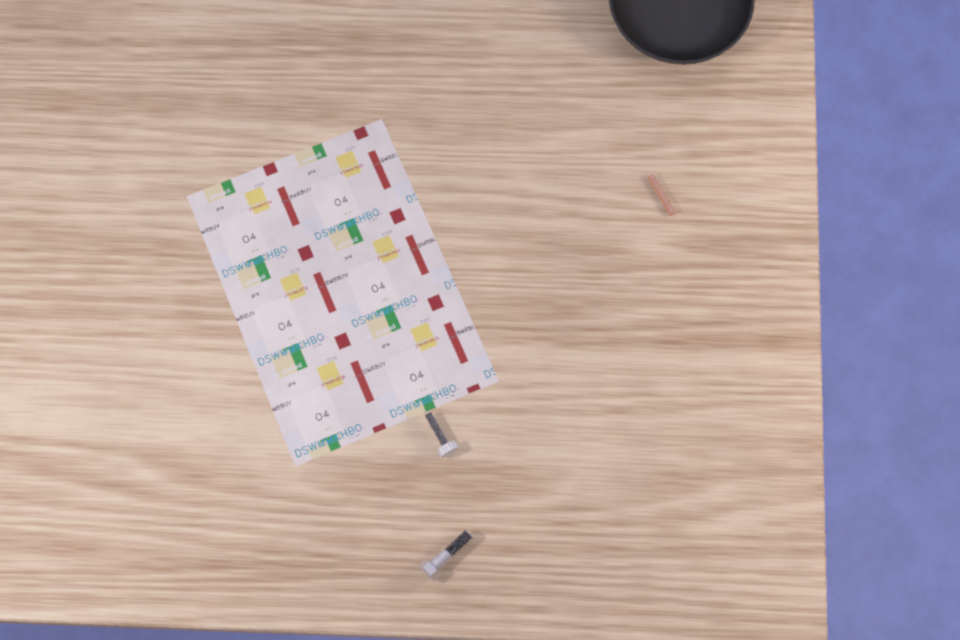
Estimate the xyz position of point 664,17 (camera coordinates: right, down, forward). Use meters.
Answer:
(0.189, -0.310, 1.623)

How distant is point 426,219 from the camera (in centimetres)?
156.7

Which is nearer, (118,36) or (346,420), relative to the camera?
(346,420)

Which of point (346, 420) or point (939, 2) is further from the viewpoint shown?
point (939, 2)

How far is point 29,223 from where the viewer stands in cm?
156.8

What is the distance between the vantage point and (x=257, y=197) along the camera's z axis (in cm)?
157.4

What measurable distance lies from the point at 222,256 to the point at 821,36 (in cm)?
128.4

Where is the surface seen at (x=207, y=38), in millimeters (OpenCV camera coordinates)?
(-280, -289, 1624)

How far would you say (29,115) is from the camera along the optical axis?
1.600m

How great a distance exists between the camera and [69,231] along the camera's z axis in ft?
5.135

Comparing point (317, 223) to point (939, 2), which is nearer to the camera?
point (317, 223)

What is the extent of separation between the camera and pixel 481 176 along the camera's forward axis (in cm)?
157.9

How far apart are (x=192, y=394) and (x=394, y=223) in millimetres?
258

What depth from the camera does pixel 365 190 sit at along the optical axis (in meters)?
1.576

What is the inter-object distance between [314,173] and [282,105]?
0.268 ft

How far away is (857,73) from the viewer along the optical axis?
2.474 metres

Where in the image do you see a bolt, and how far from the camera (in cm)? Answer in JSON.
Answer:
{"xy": [446, 445], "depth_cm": 148.4}

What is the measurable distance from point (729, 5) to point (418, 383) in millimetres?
505
